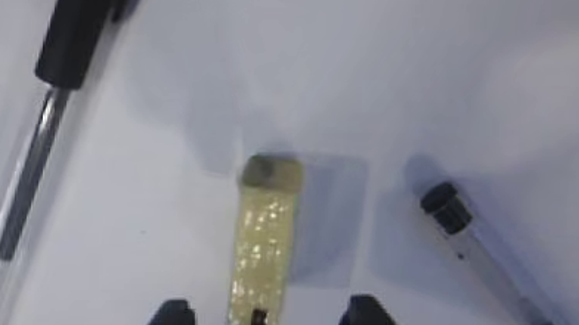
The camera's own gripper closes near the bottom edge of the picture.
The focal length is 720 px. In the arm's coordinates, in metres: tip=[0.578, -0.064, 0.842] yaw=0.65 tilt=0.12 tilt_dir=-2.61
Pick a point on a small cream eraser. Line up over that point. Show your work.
Small cream eraser: at (265, 241)
Where the gripper would land: (275, 242)
Gap right in the picture: about -0.002 m
Gap up in the picture: about -0.001 m
Picture right, in the arm's axes = (cos(yaw), sin(yaw)) = (cos(0.65), sin(0.65)) = (0.796, 0.605)
Picture up, in the arm's axes = (-sin(yaw), cos(yaw)) = (-0.605, 0.796)
Move = gap right * picture right + gap up * picture up = -0.002 * (0.796, 0.605) + (-0.001) * (-0.605, 0.796) = (-0.001, -0.002) m
New position = tip + move = (0.578, -0.064) + (-0.001, -0.002) = (0.577, -0.066) m
Distance to move = sqrt((-0.001)^2 + (-0.002)^2) = 0.002 m
Lined up to begin with (within 0.02 m)? 0.002 < 0.02, so yes
